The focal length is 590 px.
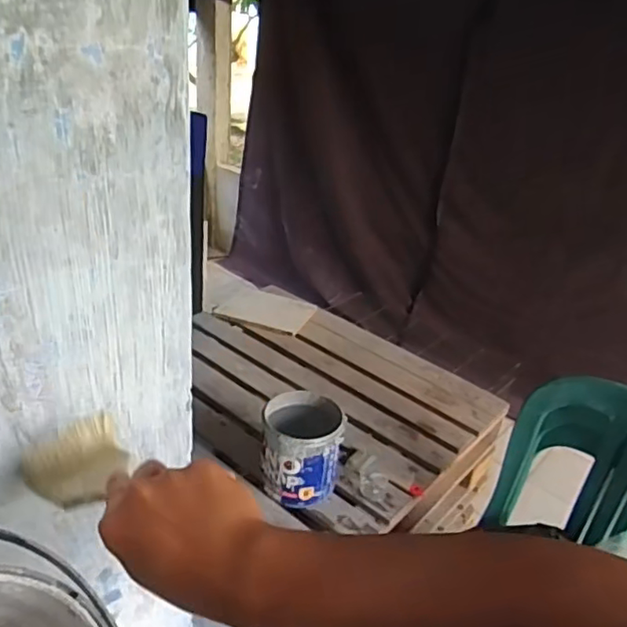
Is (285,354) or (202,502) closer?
(202,502)

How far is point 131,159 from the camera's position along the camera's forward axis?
45.3 cm

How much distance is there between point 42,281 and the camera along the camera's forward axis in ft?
1.44

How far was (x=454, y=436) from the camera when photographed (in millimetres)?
1579

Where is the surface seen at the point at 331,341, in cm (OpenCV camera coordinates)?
(6.2, 9.4, 197.2)

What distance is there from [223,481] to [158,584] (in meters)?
0.07

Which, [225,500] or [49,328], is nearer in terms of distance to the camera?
[225,500]

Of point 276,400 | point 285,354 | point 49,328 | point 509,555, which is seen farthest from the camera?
point 285,354

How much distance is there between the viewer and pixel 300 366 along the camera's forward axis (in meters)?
1.86

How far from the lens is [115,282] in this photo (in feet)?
1.60

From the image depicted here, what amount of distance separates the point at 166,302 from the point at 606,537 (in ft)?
3.54

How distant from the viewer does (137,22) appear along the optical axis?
1.363 ft

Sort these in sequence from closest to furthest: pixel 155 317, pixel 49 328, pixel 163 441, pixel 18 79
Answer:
pixel 18 79 < pixel 49 328 < pixel 155 317 < pixel 163 441

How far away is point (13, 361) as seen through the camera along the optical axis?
448mm

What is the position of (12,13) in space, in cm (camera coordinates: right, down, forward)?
(-18.3, -18.3, 35.8)

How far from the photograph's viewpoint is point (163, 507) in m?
0.38

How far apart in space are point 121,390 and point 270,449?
765 mm

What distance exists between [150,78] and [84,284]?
166mm

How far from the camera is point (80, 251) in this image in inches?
17.81

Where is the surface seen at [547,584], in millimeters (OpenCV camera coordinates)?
(125, 145, 314)

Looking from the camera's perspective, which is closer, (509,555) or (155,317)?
(509,555)

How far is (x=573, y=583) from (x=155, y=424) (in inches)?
15.78

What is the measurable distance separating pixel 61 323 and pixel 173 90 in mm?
202
